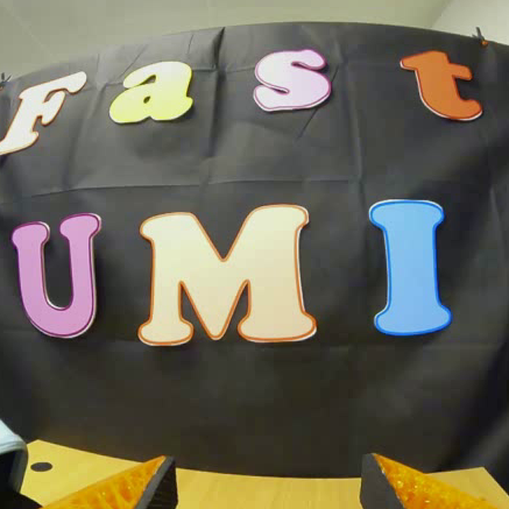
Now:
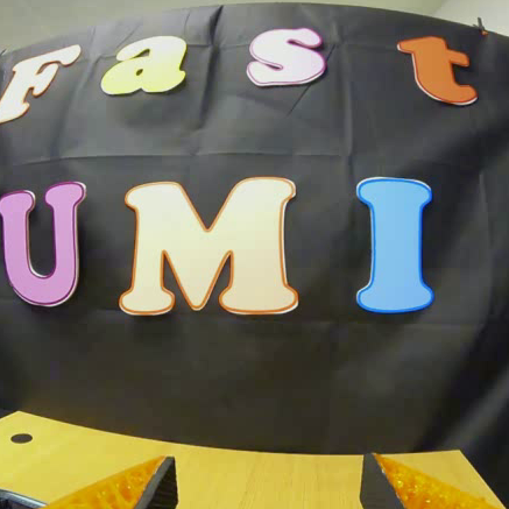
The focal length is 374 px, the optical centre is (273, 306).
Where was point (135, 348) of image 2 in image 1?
[155, 378]
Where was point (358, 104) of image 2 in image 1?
[365, 125]
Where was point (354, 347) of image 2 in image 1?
[373, 371]
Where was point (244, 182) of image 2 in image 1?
[257, 210]
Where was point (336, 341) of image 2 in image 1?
[355, 366]
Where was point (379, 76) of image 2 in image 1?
[384, 95]
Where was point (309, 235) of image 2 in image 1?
[324, 261]
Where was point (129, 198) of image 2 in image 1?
[144, 229]
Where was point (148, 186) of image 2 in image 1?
[162, 217]
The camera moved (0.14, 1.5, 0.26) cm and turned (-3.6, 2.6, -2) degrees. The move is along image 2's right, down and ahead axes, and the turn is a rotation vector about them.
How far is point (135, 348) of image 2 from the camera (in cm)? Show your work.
In image 1: (155, 378)
Lens distortion: too large to triangulate
Depth by eye ≈ 76.6 cm
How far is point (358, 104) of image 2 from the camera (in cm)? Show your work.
In image 1: (365, 125)
Lens distortion: too large to triangulate
Depth by eye ≈ 75.0 cm
